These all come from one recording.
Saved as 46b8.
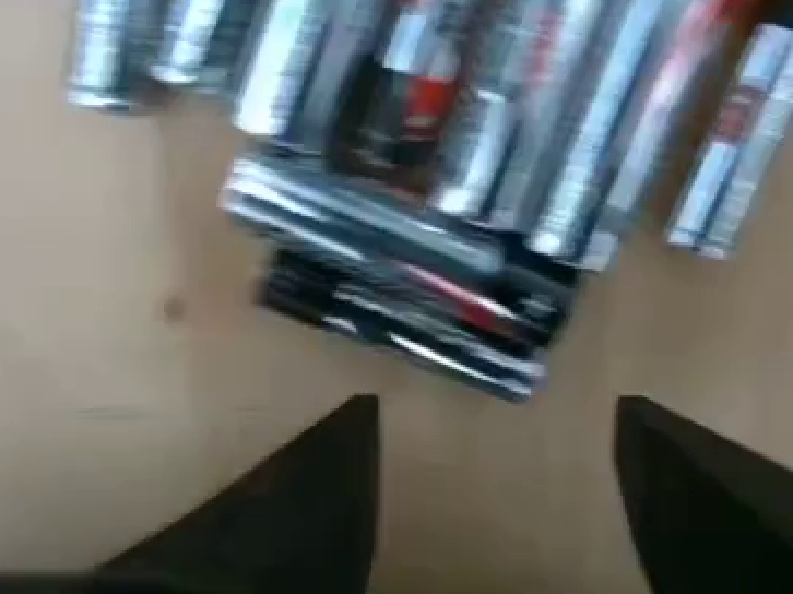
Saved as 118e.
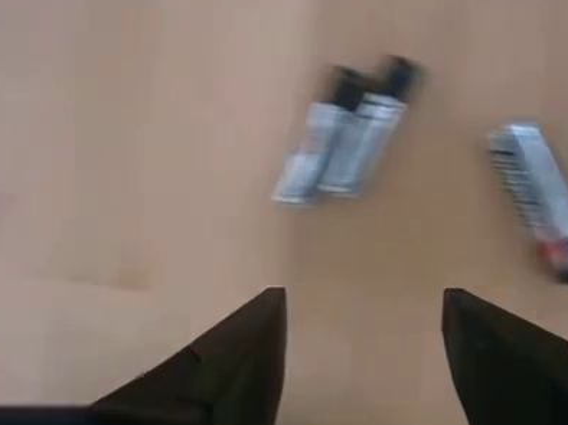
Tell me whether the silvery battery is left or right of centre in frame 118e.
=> right
